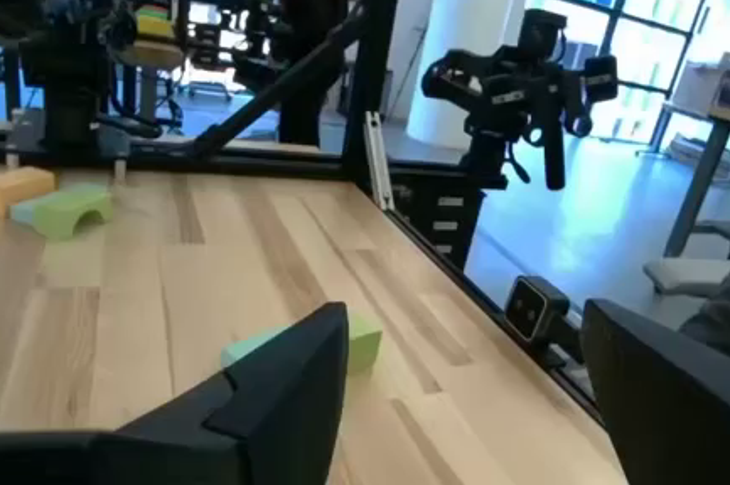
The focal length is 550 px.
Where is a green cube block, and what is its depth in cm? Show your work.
Location: (366, 334)
Edge pixels: (364, 371), (366, 321)
Size in the image = sqrt((366 - 364)^2 + (371 - 321)^2) = 50 px
Actual size: about 3.7 cm
Depth = focal length * actual size / size in the image = 550 * 3.7 / 50 = 40.7 cm
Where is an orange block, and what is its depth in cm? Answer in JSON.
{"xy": [22, 184], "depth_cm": 52.3}
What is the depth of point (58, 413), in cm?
30.4
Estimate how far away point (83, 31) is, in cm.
59.1
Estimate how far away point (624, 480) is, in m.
0.343
